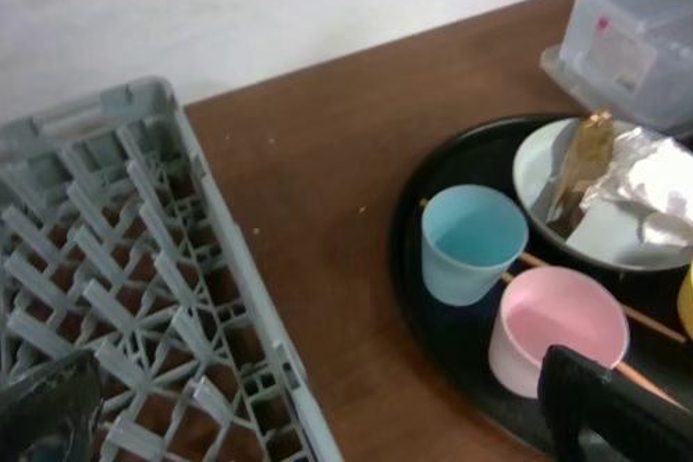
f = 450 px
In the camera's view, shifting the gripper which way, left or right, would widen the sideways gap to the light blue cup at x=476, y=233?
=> left
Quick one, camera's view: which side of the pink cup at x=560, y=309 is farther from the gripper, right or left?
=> right
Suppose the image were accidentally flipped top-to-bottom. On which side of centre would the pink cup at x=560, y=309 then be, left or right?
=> right
